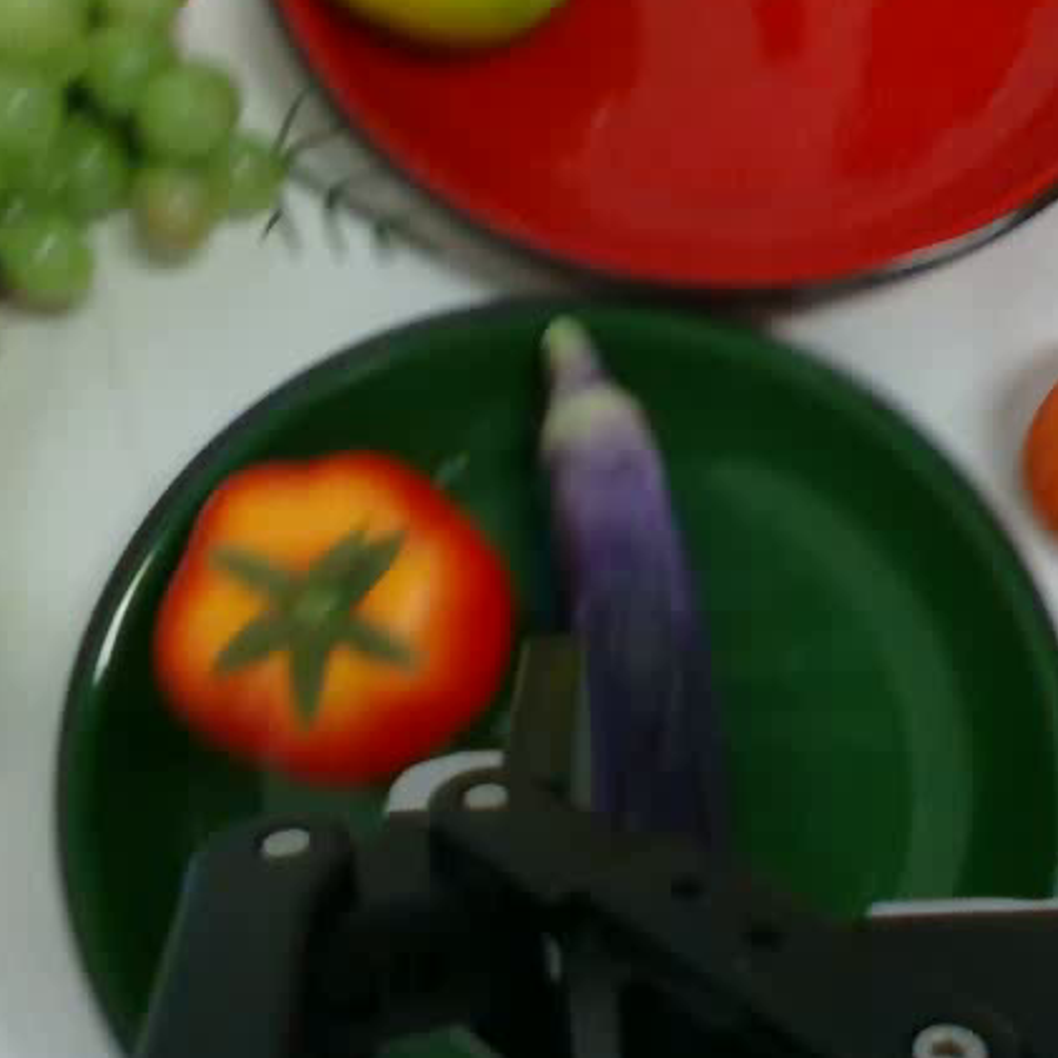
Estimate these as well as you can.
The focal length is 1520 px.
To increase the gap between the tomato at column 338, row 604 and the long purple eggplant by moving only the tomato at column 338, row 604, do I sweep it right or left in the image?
Left

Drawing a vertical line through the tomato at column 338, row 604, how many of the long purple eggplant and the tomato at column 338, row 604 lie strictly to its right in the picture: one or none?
One

